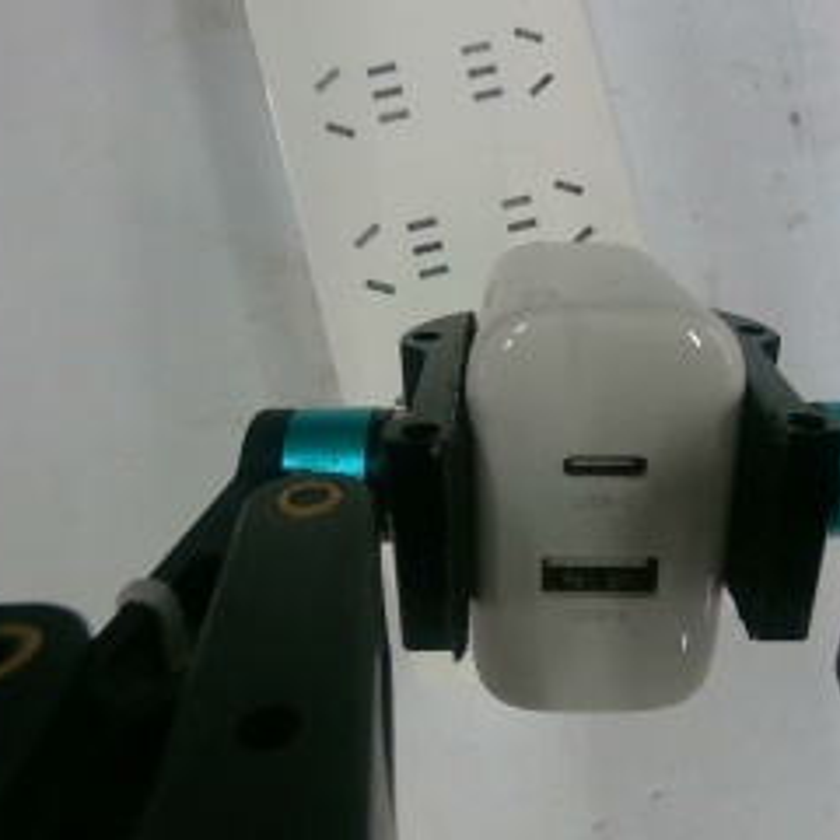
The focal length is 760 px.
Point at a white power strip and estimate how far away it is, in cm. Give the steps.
Location: (435, 96)
Edge pixels: (298, 206), (614, 127)
Apparent span = sqrt((614 - 298)^2 + (206 - 127)^2) = 326 px
True span ≈ 8.5 cm
Depth = focal length * true span / apparent span = 760 * 8.5 / 326 = 19.8 cm
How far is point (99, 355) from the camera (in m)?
0.219
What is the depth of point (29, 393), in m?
0.217
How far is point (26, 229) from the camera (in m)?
0.219
